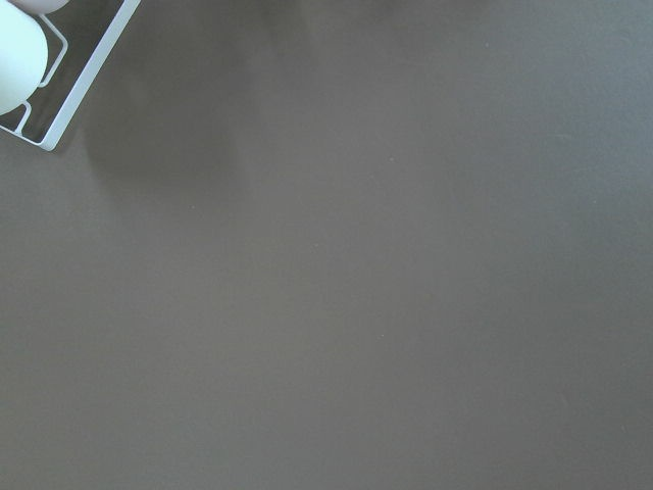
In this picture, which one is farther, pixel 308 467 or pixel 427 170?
pixel 427 170

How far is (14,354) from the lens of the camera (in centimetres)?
36.1

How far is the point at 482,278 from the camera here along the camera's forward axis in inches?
13.48

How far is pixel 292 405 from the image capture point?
0.340 meters

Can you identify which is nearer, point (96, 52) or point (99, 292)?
point (99, 292)

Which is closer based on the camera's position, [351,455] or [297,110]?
[351,455]

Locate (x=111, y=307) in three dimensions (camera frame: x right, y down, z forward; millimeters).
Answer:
(-163, 46, 360)

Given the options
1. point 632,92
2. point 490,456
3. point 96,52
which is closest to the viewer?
point 490,456

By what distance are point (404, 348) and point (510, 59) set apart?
9.20 inches

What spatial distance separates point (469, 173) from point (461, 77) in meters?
0.076

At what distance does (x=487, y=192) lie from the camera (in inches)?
13.81

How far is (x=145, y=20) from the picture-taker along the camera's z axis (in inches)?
15.44

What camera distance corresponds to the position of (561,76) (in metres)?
0.358

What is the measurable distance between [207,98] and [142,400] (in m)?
0.237

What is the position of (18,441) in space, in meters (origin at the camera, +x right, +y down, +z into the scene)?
(-0.230, 0.145, 0.352)

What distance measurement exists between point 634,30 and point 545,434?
12.12 inches

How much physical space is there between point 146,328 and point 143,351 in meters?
0.017

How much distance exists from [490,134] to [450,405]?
0.658ft

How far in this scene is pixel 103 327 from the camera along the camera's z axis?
0.359 meters

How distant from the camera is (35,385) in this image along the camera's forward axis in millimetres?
357

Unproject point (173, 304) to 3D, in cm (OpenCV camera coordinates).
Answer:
(-11.5, 4.3, 35.7)

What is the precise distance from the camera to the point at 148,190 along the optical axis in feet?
1.218

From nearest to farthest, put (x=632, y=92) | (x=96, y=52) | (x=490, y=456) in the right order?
(x=490, y=456)
(x=632, y=92)
(x=96, y=52)
